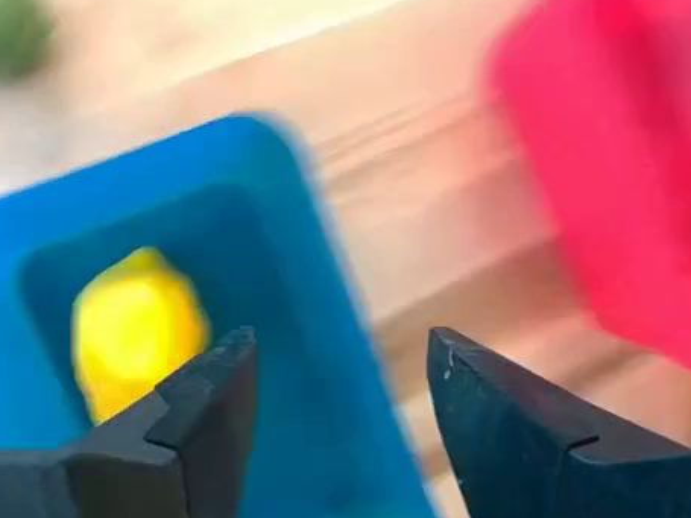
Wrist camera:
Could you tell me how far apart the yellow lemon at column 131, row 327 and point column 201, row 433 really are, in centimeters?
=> They're about 9.8 cm apart.
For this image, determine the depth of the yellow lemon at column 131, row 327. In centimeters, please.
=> The camera is 14.7 cm from the yellow lemon at column 131, row 327.
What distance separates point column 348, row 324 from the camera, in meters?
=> Depth: 0.174 m.
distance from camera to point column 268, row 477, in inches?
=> About 8.8 in from the camera.
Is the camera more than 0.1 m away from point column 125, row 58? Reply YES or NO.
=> YES.
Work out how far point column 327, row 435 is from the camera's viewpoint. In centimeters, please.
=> Estimated at 23.1 cm.
